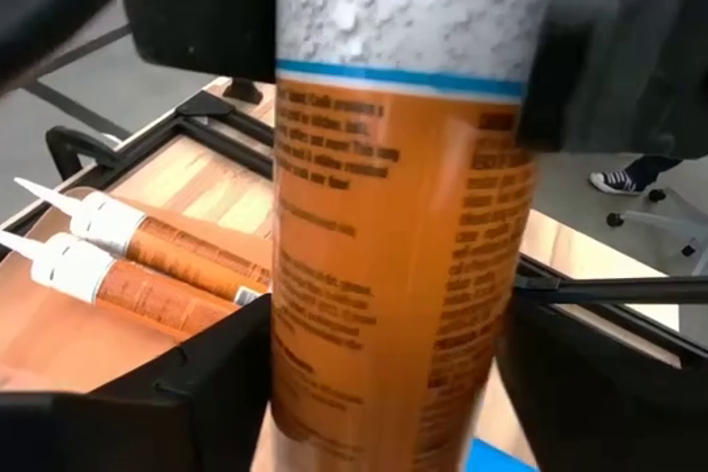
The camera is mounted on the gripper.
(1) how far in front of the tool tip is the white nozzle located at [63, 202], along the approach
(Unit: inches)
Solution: It's 11.9 inches.
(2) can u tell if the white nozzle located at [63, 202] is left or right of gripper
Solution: Going by the photo, left.
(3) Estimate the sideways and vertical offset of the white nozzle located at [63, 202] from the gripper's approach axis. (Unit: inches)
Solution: Shift 11.6 inches left and 2.0 inches down.
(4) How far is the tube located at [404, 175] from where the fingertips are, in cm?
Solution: About 5.6 centimetres straight-line.
